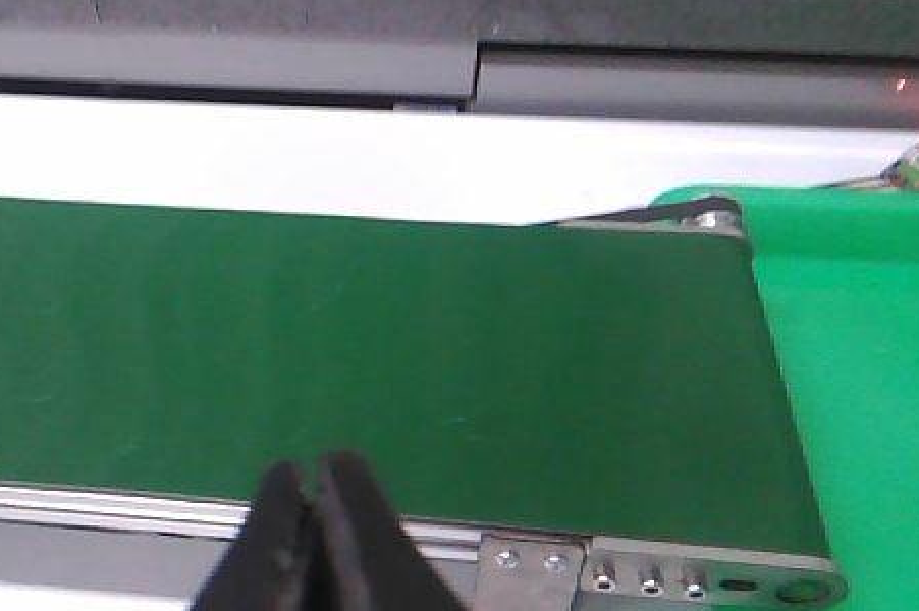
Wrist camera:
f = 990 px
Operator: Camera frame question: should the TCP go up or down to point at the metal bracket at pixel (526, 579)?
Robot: down
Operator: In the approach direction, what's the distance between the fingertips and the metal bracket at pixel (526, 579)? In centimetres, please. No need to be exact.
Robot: 18
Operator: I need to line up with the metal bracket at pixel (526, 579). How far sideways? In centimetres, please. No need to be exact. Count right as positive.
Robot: 7
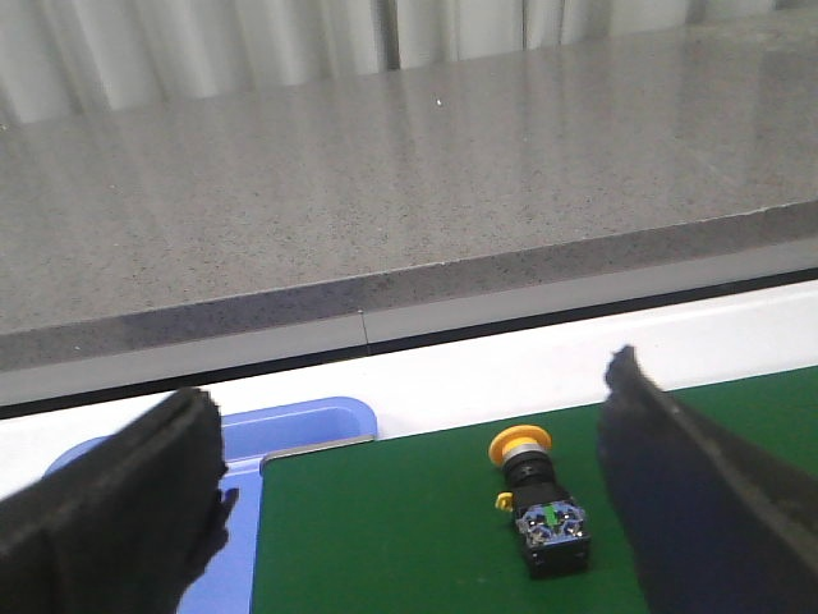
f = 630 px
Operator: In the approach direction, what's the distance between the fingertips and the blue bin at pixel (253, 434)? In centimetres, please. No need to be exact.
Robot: 33
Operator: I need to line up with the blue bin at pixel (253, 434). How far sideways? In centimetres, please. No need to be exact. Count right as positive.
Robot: -12
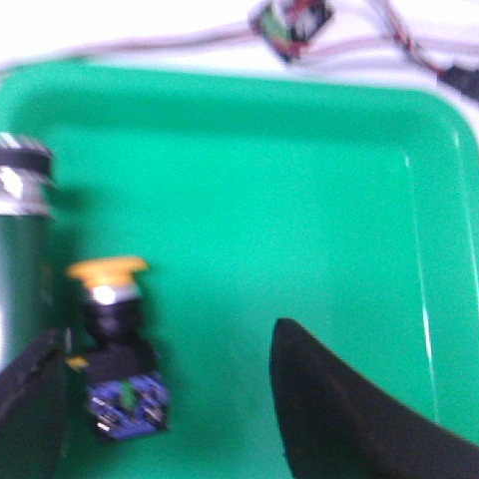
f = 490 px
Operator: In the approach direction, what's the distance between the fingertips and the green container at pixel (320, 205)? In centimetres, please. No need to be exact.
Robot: 17
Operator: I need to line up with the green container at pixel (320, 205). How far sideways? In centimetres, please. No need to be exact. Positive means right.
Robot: 9
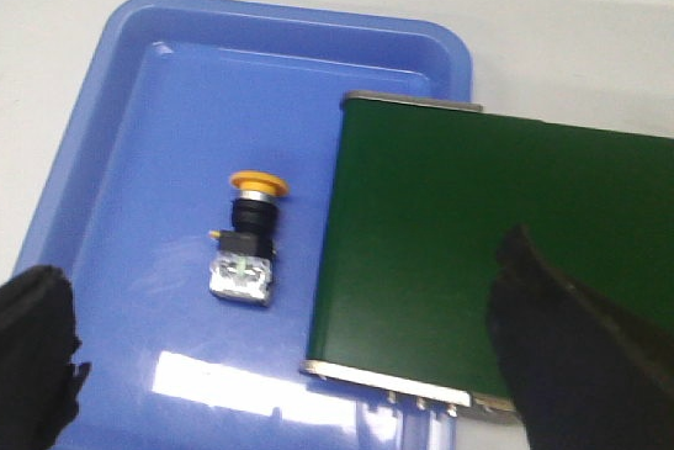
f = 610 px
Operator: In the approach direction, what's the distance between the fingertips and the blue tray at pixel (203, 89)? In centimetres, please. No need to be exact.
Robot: 33
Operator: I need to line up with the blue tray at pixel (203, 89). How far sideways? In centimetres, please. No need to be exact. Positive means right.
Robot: -5
